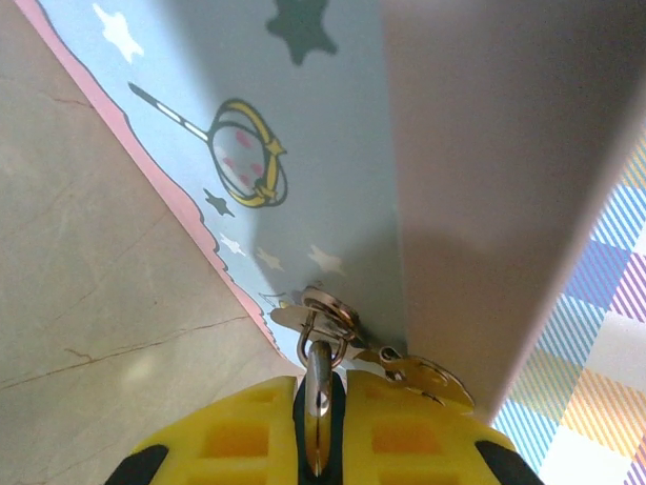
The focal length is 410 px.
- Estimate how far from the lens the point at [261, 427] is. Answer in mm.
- I'd say 69 millimetres.
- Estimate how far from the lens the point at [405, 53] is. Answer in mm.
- I'd say 39 millimetres.
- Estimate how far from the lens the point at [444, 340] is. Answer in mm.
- I'd say 70 millimetres.
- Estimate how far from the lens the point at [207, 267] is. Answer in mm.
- I'd say 108 millimetres.
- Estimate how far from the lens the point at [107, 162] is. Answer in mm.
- I'd say 75 millimetres.
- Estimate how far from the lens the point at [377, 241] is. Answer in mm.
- I'd say 61 millimetres.
